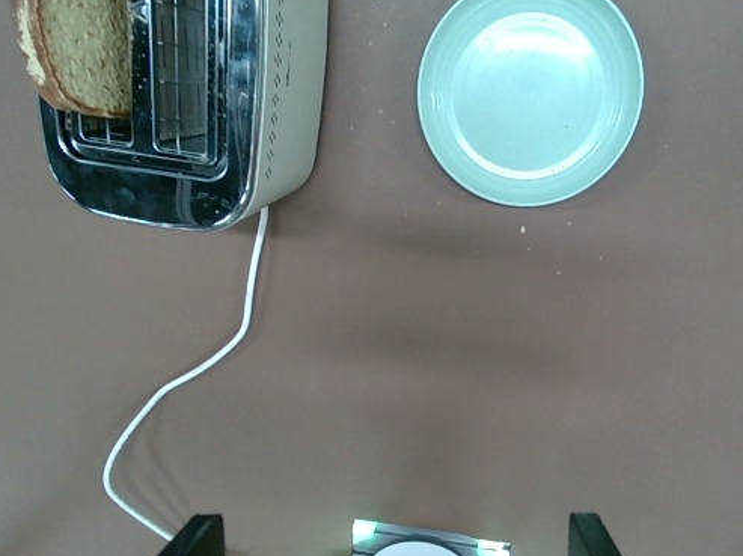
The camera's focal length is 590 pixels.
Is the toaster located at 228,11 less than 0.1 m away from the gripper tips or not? No
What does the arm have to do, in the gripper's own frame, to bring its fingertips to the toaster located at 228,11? 0.120 m left / 0.228 m up / 0.219 m forward
